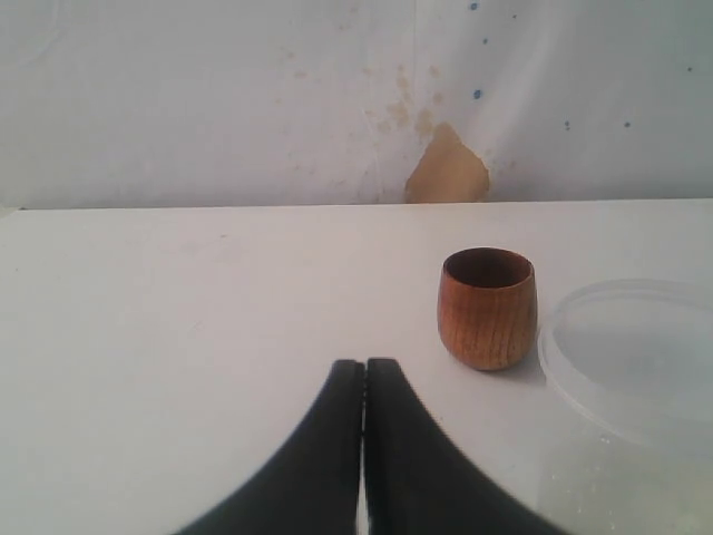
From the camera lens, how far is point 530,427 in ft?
1.22

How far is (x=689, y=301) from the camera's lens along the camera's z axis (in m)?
0.47

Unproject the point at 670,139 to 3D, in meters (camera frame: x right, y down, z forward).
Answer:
(0.372, -0.121, 0.652)

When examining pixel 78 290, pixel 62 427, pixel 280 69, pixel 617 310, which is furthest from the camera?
pixel 280 69

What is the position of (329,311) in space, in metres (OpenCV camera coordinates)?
(-0.023, 0.063, 0.498)

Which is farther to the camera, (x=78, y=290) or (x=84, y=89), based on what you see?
(x=84, y=89)

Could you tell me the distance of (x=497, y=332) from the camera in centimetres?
38.9

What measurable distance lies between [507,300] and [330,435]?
315 mm

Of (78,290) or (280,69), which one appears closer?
(78,290)

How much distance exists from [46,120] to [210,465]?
53.6cm

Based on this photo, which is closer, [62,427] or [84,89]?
[62,427]

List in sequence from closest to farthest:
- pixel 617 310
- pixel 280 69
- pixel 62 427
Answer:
pixel 62 427 < pixel 617 310 < pixel 280 69

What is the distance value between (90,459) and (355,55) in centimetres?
46.9

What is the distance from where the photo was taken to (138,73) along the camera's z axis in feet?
2.13

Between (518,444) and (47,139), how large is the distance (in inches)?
26.21

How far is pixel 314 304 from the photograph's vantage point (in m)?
0.51

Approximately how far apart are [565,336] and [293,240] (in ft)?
1.03

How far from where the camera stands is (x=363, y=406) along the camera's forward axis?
0.10 metres

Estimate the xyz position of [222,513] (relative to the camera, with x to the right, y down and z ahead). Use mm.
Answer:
(-15, 31, 64)

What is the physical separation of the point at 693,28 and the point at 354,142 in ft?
1.25

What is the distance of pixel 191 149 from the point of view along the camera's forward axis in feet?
2.32

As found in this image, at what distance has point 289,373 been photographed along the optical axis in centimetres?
42.7

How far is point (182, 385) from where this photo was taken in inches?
16.75
